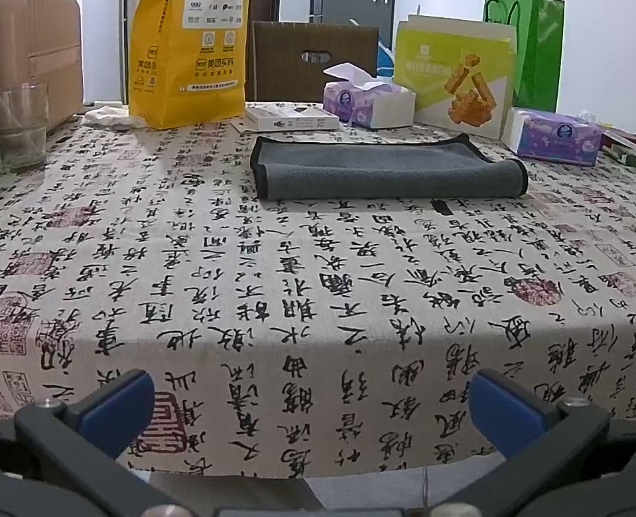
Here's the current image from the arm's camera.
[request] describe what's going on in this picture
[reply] a gripper with blue pads faces a table covered in a patterned cloth. a folded grey cloth with black edging lies on the table, with bags, boxes and tissue packs towards the back. a clear glass stands over on the left.
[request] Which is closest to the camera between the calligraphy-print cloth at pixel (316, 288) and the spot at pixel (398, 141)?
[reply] the calligraphy-print cloth at pixel (316, 288)
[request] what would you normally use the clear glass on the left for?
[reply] drinking from
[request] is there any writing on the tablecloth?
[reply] yes, lots of dark characters
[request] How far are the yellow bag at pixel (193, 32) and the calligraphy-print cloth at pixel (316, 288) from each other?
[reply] 53 centimeters
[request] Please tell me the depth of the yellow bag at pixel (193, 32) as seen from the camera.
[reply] 68 centimeters
